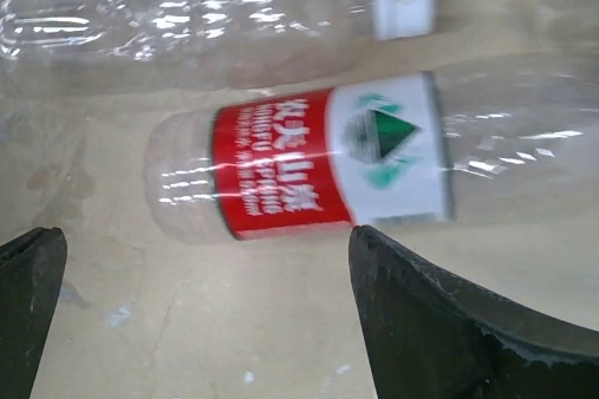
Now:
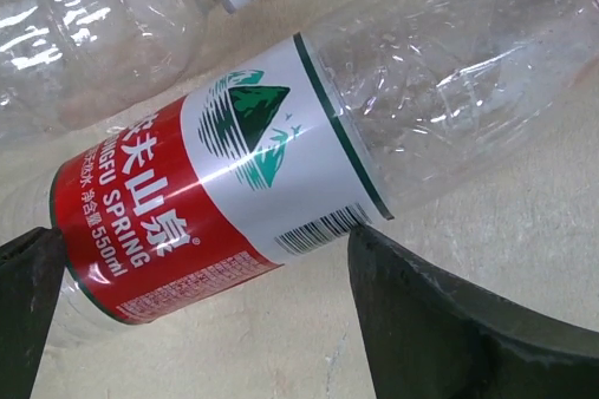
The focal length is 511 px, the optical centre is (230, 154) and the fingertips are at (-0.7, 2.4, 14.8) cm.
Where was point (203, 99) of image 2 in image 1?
[348, 108]
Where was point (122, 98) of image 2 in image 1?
[275, 77]
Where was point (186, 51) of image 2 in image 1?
[334, 56]
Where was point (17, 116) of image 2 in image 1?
[194, 68]
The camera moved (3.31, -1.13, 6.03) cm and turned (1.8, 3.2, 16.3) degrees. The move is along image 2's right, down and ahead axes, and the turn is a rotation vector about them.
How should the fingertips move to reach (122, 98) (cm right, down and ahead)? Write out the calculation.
In image 1: (275, 77)
Lens distortion: small
With the camera's turn undone = (275, 77) rotated by (-1.8, -3.2, -16.3) degrees = (226, 88)
Shift in x = 226 − 122 = 104 px
Pixels from centre = 226 − 230 = -4 px
Depth = (focal length × move right − pixels from centre × move ahead) / shift = (511 × 3.31 − (-4) × 6.03) / 104 = (1691.41 − (-24.12)) / 104 = 1715.53 / 104 = 16.5 cm
Right of the camera = (x − centre x) × depth / focal length = (122 − 230) × 16.5 / 511 = -3.5 cm
Down from the camera = (y − centre y) × depth / focal length = (98 − 154) × 16.5 / 511 = -1.8 cm
Offset = (right, down, depth) − fingertips = (-3.5, -1.8, 16.5) − (-0.7, 2.4, 14.8) = (-2.8, -4.2, 1.7) cm
If I closed now, would that point be between the fingertips? no
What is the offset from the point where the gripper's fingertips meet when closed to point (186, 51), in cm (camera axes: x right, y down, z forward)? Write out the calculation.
In image 1: (334, 56)
Lens distortion: small
With the camera's turn undone = (334, 56) rotated by (-1.8, -3.2, -16.3) degrees = (276, 52)
Shift in x = 276 − 186 = 90 px
Pixels from centre = 276 − 230 = 46 px
Depth = (focal length × move right − pixels from centre × move ahead) / shift = (511 × 3.31 − 46 × 6.03) / 90 = (1691.41 − 277.38) / 90 = 1414.03 / 90 = 15.7 cm
Right of the camera = (x − centre x) × depth / focal length = (186 − 230) × 15.7 / 511 = -1.4 cm
Down from the camera = (y − centre y) × depth / focal length = (51 − 154) × 15.7 / 511 = -3.2 cm
Offset = (right, down, depth) − fingertips = (-1.4, -3.2, 15.7) − (-0.7, 2.4, 14.8) = (-0.7, -5.6, 0.9) cm
If I closed now, would that point be between the fingertips? no
